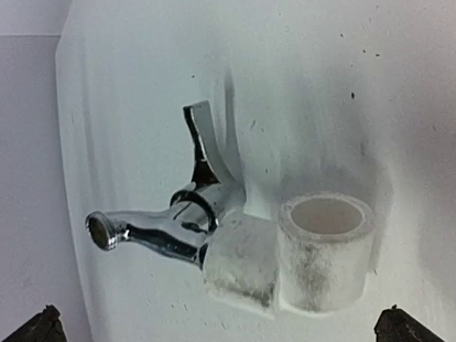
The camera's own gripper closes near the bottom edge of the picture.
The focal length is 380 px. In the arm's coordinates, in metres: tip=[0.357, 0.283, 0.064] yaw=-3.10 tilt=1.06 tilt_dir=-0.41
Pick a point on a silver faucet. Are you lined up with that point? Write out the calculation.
Silver faucet: pixel (177, 232)
Spot straight below the gripper: (330, 297)
Error right in the image ≈ -0.072 m
Error up in the image ≈ 0.009 m
Image right, in the arm's axes = (cos(yaw), sin(yaw)) = (cos(-3.10), sin(-3.10)) = (-0.999, -0.042)
Image up, in the arm's axes = (-sin(yaw), cos(yaw)) = (0.042, -0.999)
Move = error right × image right + error up × image up = -0.072 × (-0.999, -0.042) + 0.009 × (0.042, -0.999) = (0.072, -0.006) m
Target = tip + move = (0.357, 0.283) + (0.072, -0.006) = (0.429, 0.277) m
Distance to move = √(0.072² + (-0.006)²) = 0.072 m
Lined up (within 0.02 m)? 0.072 ≥ 0.02, so no
